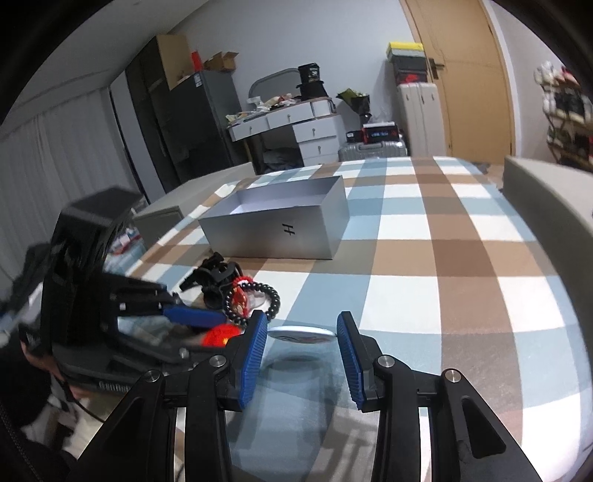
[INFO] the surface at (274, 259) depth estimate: 27.5 cm.
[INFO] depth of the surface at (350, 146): 139.5 cm.
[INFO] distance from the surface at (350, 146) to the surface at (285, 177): 101.1 cm.
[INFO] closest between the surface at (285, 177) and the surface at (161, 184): The surface at (285, 177).
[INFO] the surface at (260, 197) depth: 34.6 cm.
